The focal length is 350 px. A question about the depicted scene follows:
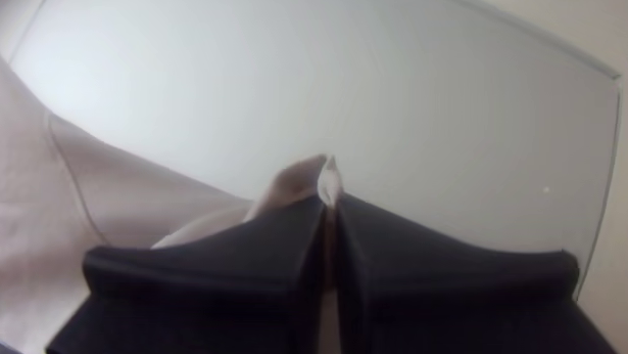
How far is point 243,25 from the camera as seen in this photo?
77.2 cm

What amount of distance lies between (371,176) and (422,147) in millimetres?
123

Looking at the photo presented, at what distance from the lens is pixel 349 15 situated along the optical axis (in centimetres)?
74.6

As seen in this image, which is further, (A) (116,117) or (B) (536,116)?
(A) (116,117)

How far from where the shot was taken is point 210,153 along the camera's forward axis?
74.5 centimetres

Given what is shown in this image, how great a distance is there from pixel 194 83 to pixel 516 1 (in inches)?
32.71

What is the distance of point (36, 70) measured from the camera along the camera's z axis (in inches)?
33.30

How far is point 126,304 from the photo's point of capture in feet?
0.14

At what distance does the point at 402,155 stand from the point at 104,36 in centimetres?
86.8

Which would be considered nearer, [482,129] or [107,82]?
[482,129]

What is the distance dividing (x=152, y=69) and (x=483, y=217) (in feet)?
2.79

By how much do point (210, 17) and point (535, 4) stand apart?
33.29 inches

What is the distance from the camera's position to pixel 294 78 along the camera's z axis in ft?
2.45

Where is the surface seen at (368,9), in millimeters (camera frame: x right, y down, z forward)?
(125, -385, 742)

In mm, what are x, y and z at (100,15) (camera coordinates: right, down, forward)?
(-656, -445, 830)

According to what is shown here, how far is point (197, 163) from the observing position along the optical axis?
746 mm

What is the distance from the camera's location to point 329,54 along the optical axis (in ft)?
2.44

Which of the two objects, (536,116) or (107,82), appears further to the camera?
(107,82)

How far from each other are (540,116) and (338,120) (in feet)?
1.56

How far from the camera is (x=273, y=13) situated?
76.6cm

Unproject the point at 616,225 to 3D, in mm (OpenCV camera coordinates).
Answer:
(739, 168, 629)
